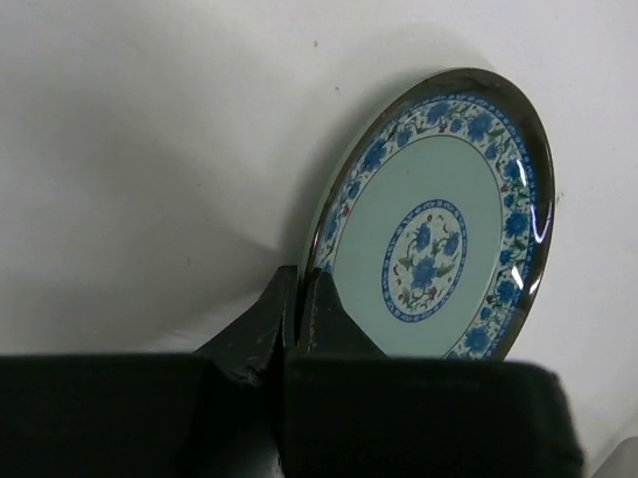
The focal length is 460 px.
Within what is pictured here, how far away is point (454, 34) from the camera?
179 millimetres

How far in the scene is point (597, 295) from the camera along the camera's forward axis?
339 millimetres

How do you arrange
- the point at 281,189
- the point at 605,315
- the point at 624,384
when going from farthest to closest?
the point at 624,384 → the point at 605,315 → the point at 281,189

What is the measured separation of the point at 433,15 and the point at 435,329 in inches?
5.23

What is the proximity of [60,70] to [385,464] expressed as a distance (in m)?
0.11

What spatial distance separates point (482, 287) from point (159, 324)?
0.516 feet

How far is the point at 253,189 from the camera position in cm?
14.1

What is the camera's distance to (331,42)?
0.478 feet

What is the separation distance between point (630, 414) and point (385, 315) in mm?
437

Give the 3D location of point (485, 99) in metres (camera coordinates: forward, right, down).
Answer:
(0.184, 0.068, -0.057)

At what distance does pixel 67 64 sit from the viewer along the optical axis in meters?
0.10

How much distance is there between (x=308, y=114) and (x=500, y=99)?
0.295 ft

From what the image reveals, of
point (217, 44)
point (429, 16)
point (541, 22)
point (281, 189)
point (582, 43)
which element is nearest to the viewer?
point (217, 44)

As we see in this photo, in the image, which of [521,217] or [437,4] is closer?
[437,4]

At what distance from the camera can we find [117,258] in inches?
4.78

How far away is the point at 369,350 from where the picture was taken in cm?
8.5

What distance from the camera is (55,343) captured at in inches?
4.62

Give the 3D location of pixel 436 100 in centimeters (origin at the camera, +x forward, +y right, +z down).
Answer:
(17.0, 4.4, -5.2)

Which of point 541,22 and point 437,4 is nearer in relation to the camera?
point 437,4

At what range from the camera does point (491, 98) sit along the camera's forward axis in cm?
18.4

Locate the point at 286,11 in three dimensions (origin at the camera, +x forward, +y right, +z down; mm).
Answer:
(133, -10, -67)

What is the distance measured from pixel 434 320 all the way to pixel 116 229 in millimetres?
144

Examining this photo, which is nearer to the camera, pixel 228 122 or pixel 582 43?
pixel 228 122
